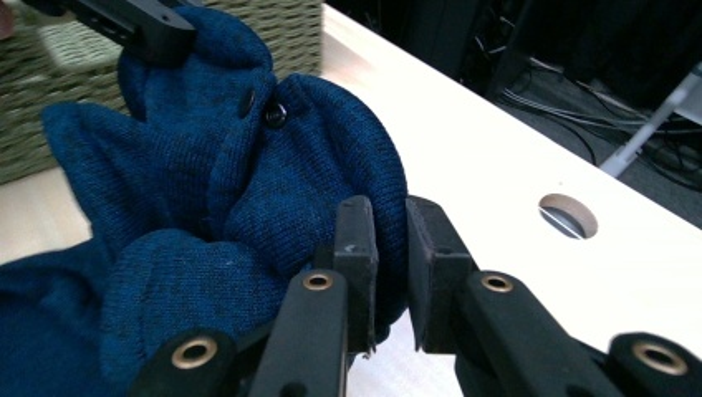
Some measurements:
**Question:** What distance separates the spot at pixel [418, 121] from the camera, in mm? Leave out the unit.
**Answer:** 373

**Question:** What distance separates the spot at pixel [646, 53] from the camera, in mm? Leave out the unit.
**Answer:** 1545

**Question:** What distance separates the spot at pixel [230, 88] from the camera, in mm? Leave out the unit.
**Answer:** 145

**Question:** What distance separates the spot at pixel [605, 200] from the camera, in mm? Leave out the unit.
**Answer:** 324

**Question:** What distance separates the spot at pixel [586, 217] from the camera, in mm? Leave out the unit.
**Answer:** 319

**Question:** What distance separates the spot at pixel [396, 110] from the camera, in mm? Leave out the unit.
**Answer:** 384

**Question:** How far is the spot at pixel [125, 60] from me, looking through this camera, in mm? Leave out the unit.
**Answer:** 154

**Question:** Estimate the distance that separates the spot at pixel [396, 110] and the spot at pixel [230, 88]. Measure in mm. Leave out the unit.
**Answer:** 263

